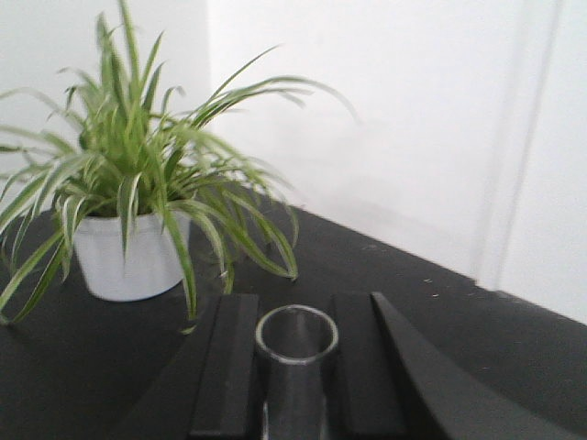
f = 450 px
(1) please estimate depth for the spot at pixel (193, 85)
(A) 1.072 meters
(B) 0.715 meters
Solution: (A)
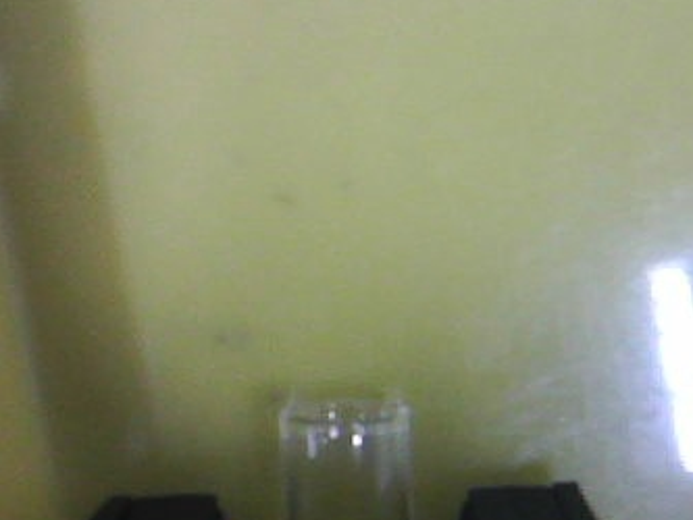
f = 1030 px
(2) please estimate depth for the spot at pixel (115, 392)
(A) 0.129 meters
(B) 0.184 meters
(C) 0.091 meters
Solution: (A)
